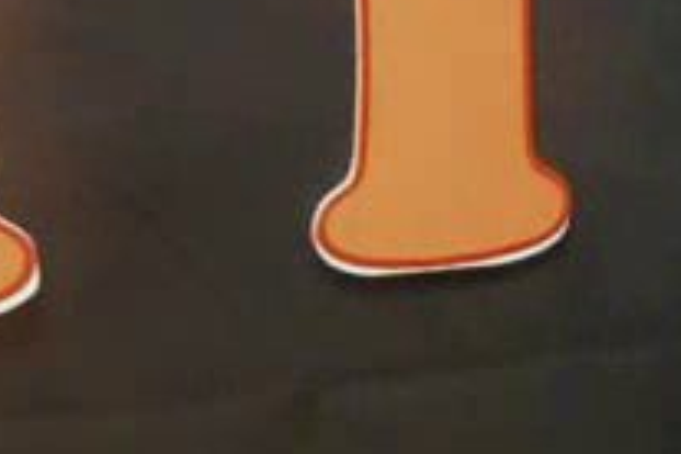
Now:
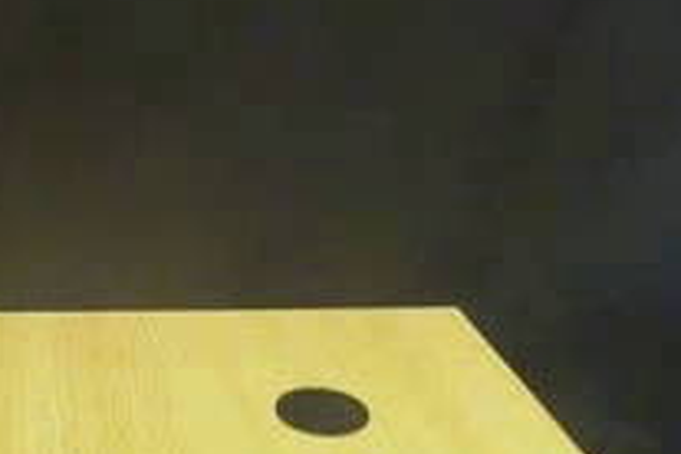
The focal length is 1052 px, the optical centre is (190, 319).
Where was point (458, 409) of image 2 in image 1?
out of view
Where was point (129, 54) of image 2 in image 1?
out of view
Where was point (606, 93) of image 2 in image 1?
out of view
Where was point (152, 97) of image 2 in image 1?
out of view
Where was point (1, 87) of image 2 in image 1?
out of view
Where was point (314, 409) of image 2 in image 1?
out of view
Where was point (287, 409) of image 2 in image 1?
out of view
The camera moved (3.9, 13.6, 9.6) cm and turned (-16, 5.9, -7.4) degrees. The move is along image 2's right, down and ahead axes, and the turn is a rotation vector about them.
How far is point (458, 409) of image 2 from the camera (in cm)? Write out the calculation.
Same point in image 1: out of view, so can't triangulate
Depth ~ 59.3 cm
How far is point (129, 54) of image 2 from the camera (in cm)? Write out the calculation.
Same point in image 1: out of view, so can't triangulate
Depth ~ 57.8 cm
